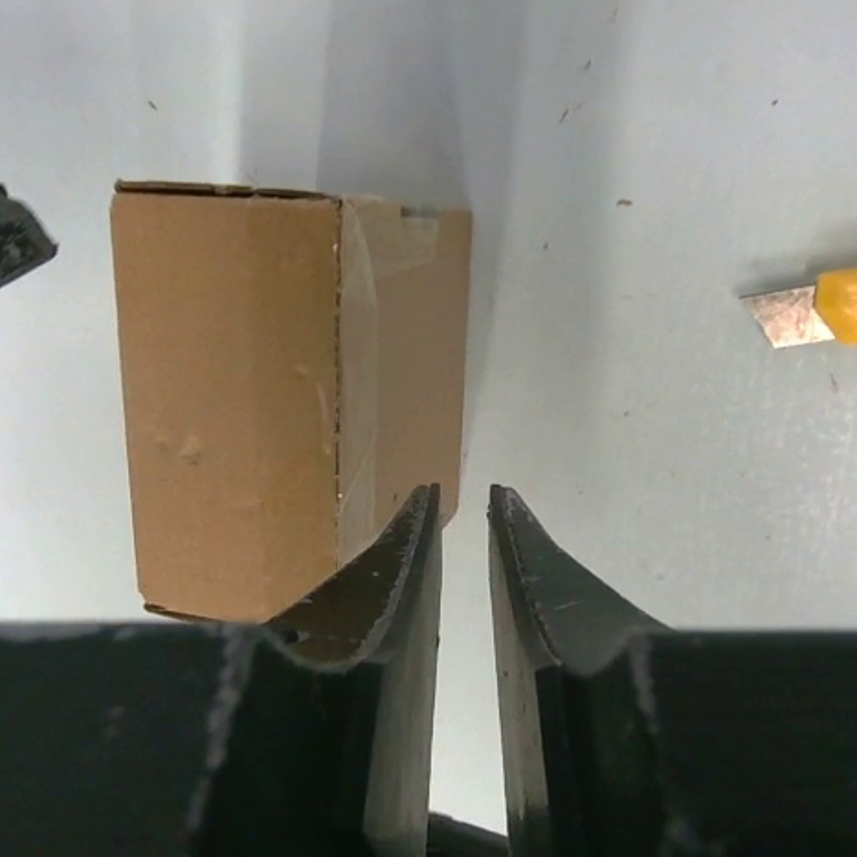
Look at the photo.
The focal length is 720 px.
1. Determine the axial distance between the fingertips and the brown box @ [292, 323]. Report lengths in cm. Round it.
4 centimetres more.
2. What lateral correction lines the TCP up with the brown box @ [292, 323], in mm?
My estimate is 39 millimetres to the left.
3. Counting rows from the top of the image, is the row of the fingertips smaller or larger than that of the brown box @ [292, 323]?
The row number is larger for the fingertips.
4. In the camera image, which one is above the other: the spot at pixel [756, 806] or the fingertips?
In the camera image, the fingertips are above the spot at pixel [756, 806].
